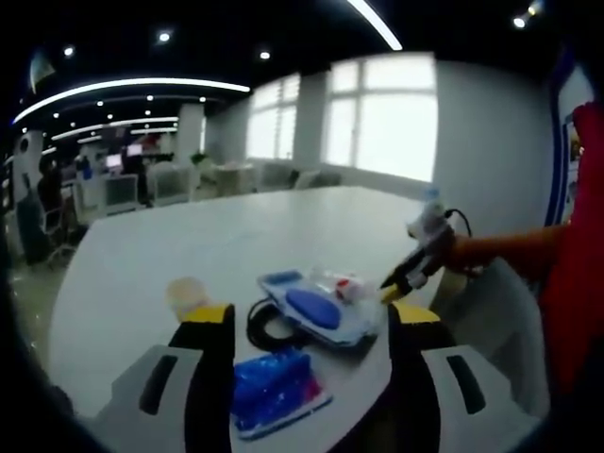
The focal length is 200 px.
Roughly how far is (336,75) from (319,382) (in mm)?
3512

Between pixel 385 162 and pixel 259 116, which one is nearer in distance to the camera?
pixel 385 162

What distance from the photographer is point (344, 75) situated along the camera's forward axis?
2.478 meters

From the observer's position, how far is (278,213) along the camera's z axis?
36.76 inches

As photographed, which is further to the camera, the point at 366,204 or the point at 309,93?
the point at 309,93

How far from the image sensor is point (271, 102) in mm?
3656

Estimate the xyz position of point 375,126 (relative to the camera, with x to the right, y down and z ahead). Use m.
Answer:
(0.876, -1.278, 2.391)

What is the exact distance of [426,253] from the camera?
0.305 meters

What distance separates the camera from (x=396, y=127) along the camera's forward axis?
2.190 meters

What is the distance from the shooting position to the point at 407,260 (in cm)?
37.6

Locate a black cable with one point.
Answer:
[268, 326]

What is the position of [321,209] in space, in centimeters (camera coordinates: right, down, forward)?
(5.9, -6.2, 105.8)

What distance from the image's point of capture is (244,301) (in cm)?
35.5

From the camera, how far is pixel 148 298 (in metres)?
0.289

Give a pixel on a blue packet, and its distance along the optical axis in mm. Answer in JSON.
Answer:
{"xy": [274, 391], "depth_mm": 169}

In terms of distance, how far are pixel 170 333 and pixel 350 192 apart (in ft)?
5.554

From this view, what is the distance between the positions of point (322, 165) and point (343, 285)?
291.4cm

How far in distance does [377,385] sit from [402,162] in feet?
8.200

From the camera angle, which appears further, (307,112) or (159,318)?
(307,112)
